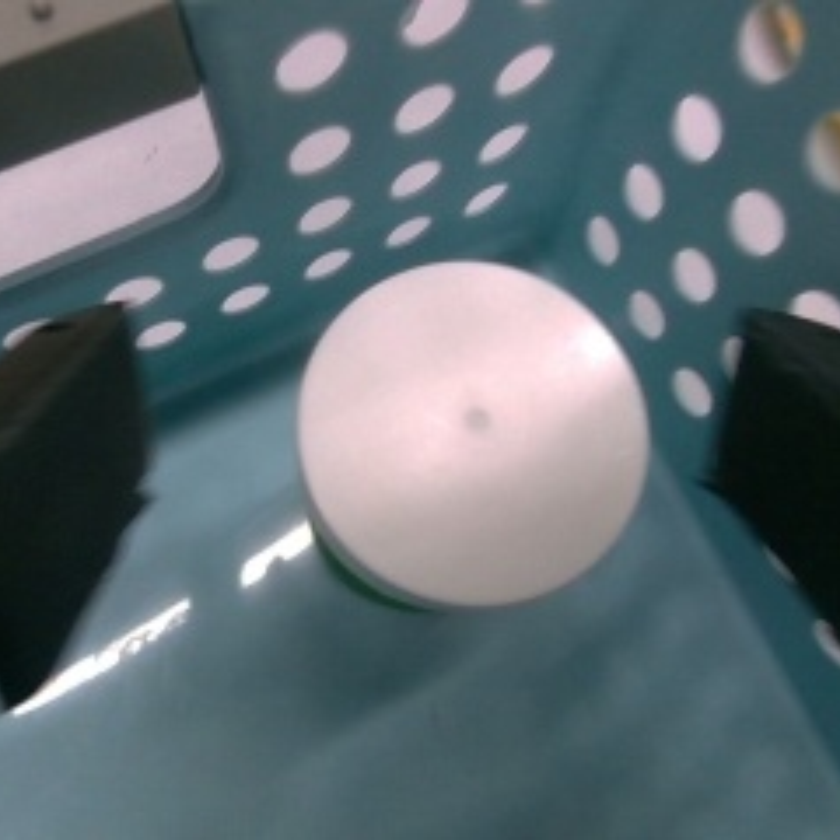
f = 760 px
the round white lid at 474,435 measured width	40 mm
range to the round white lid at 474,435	87 mm
